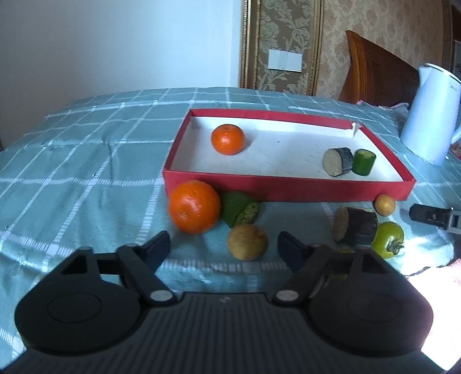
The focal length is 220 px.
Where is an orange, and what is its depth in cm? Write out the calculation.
Position in the image: (194, 204)
Endpoints: (175, 188), (213, 225)
Span in the image = √((213 − 175)² + (225 − 188)²) = 53 px
Actual span ≈ 4.1 cm
Depth = focal length × actual span ÷ span in the image = 220 × 4.1 ÷ 53 = 17.0 cm
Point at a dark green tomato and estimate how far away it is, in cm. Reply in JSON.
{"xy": [388, 242], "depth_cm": 14.0}
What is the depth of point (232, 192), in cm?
18.6
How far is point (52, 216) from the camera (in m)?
0.176
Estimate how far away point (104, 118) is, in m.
0.412
